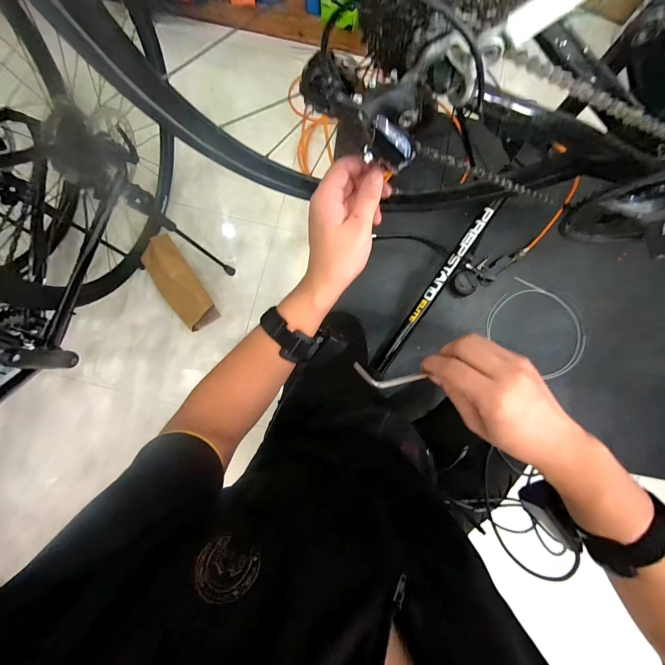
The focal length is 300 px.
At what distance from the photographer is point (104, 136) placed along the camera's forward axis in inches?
23.78

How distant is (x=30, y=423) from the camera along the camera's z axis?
2.794ft

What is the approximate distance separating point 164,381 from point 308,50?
49.58 inches

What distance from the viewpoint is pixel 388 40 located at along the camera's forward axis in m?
0.23

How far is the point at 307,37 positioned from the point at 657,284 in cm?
145.7

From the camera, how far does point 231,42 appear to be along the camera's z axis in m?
1.01

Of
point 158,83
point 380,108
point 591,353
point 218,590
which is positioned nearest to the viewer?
point 218,590

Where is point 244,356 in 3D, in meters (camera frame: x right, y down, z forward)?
(-0.098, 0.026, 0.336)

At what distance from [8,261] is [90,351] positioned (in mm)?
370

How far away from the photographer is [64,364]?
2.034 ft

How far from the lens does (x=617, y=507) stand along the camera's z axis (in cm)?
24.1

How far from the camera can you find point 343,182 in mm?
288

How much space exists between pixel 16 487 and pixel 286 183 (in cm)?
114.0

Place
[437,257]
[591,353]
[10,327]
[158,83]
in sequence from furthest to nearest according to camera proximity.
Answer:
[591,353], [437,257], [10,327], [158,83]

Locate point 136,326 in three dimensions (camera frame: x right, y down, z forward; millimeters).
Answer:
(-604, -17, 927)

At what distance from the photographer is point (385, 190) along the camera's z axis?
30.3cm

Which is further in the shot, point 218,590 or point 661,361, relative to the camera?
point 661,361

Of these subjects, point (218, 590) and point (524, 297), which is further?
point (524, 297)

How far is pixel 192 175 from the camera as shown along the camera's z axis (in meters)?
0.95

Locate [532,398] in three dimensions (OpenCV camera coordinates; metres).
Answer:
(0.166, 0.055, 0.250)

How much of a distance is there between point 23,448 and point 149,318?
1.597 ft

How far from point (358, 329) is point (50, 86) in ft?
2.44

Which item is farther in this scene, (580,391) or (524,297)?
(580,391)
